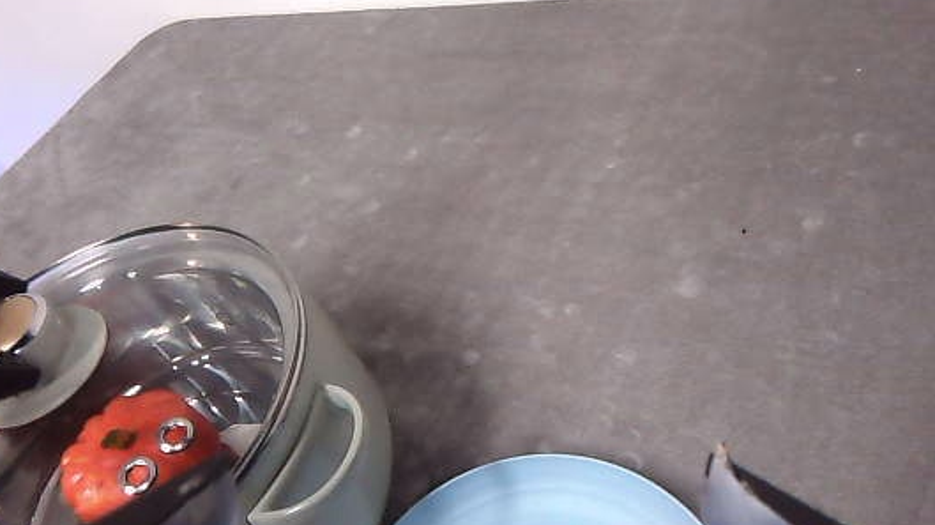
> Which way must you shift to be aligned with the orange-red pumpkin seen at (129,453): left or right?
My answer: left.
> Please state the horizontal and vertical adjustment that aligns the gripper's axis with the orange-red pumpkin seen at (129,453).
Shift 17.0 cm left and 13.5 cm down.
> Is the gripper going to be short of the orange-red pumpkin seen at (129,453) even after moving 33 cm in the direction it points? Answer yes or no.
No
